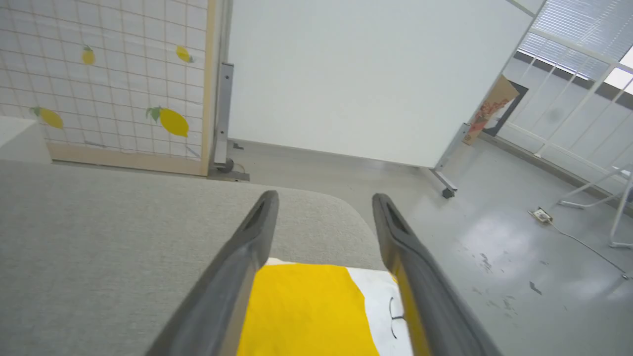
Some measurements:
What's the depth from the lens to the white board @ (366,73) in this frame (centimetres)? Roughly 99.0 centimetres.
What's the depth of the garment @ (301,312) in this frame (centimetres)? Roughly 22.7 centimetres.
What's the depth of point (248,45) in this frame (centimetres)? Roughly 83.8 centimetres.
